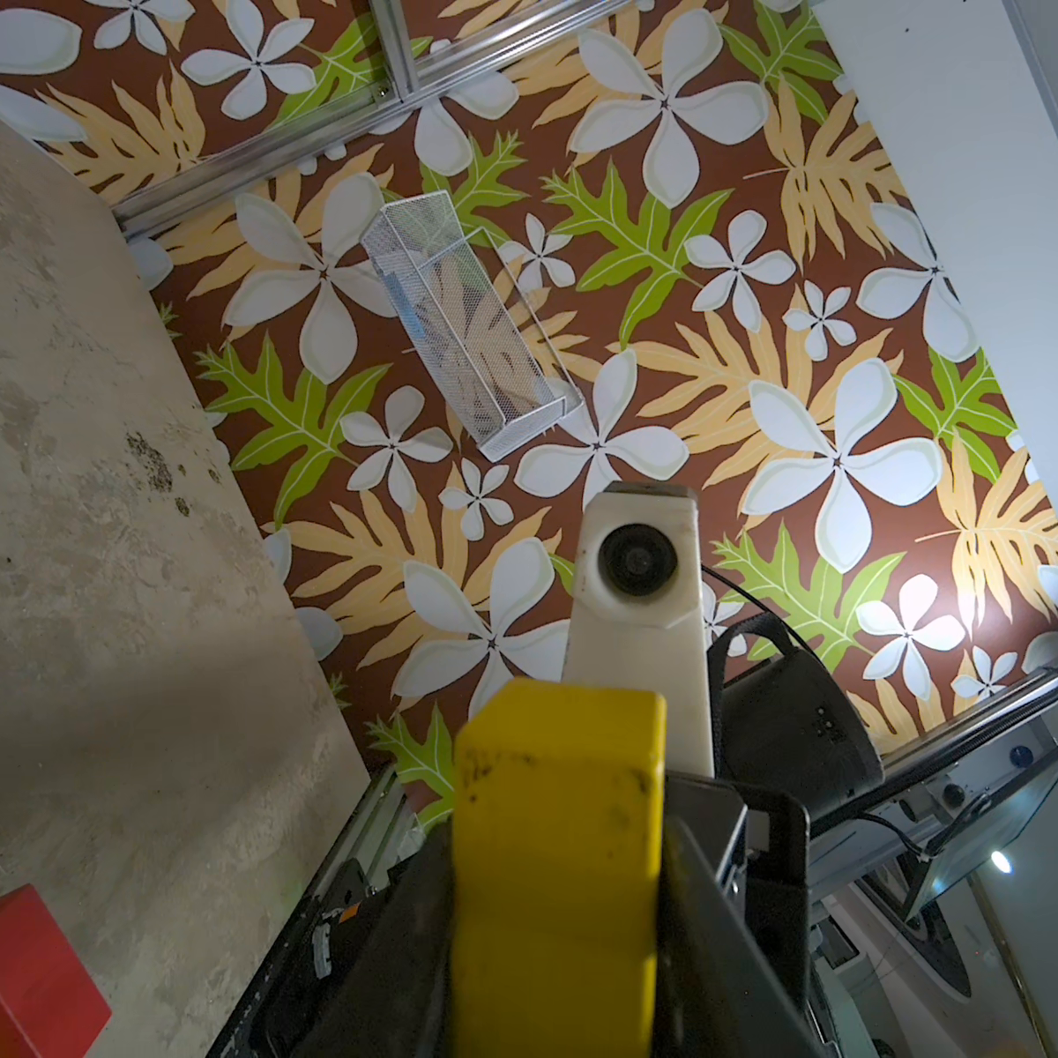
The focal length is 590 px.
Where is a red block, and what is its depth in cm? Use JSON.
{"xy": [2, 972], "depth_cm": 19.7}
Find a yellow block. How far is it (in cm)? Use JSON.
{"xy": [560, 751], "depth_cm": 8.2}
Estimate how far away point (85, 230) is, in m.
0.612
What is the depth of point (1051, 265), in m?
0.813
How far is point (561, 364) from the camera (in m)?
0.783
